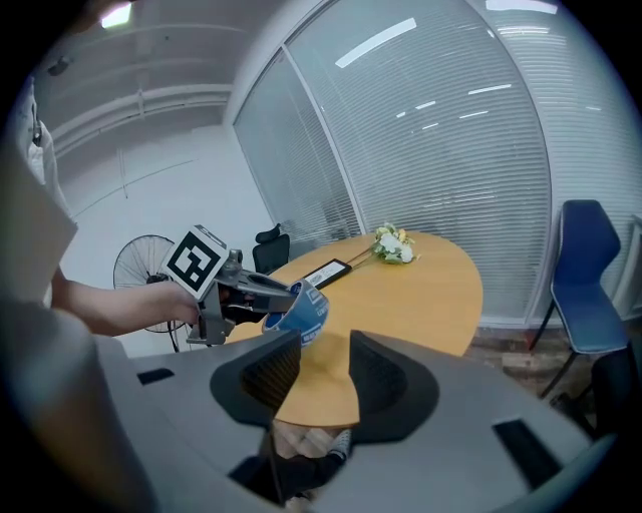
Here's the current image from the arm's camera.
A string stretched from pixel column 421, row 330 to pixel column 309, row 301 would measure 24 cm.
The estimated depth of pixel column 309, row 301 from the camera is 17 cm.
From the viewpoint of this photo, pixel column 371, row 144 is 70 cm away.
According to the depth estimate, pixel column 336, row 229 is 117 cm from the camera.
